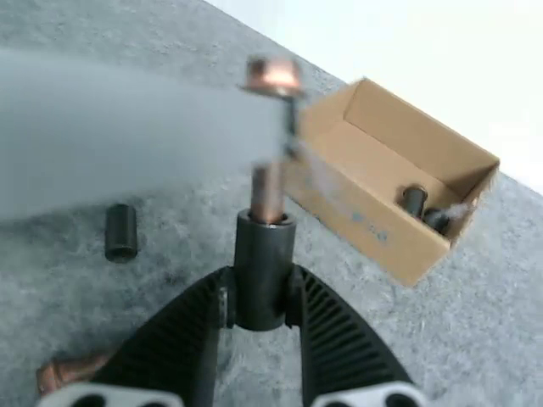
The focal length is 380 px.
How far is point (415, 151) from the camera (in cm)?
37.9
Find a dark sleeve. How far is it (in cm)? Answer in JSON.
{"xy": [263, 259], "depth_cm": 10.7}
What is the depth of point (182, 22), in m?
0.476
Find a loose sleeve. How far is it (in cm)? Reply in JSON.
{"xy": [120, 232], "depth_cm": 22.8}
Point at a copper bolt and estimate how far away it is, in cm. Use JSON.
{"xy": [268, 192], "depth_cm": 10.5}
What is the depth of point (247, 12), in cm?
51.6
